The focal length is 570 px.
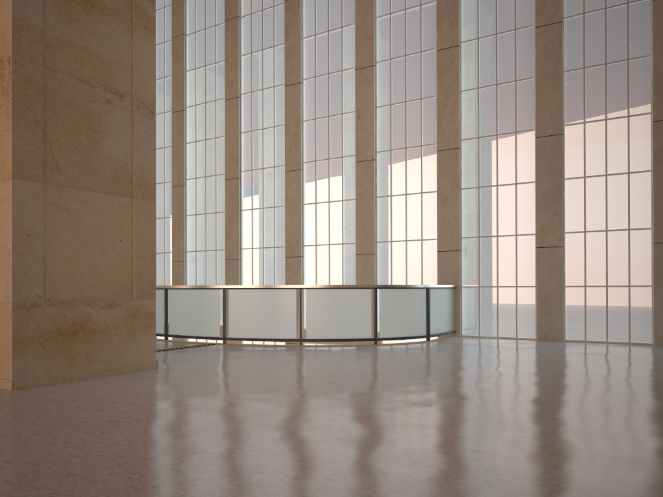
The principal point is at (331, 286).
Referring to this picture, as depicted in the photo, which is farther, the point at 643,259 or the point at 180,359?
the point at 643,259

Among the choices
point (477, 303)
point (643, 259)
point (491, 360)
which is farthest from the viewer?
point (477, 303)

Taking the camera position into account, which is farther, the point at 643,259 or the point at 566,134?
the point at 566,134

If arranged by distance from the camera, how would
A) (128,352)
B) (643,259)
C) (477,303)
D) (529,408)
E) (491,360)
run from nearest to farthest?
(529,408)
(128,352)
(491,360)
(643,259)
(477,303)

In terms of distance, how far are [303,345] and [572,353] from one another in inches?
281

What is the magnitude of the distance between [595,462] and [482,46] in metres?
17.1

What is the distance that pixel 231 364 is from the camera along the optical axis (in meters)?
12.6

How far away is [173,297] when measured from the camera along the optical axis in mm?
18145

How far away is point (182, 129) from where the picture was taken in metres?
26.6

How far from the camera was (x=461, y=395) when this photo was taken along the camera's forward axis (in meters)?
8.95

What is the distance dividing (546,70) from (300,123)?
9.44 meters

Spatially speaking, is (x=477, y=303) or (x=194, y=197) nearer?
(x=477, y=303)

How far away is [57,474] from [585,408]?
6.62 meters

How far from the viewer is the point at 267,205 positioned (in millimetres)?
24112

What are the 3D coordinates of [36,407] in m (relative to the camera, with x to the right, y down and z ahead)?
(-4.18, 1.72, 8.12)

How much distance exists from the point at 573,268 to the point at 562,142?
3956mm

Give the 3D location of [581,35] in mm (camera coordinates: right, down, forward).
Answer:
(7687, -7708, 17646)

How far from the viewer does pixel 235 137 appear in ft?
81.5

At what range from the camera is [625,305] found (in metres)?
17.0

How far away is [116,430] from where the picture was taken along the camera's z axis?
680 cm

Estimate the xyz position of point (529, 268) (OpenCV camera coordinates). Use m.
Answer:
(6.37, -0.55, 18.45)

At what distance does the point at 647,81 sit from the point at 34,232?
16657 millimetres

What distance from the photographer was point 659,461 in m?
5.52
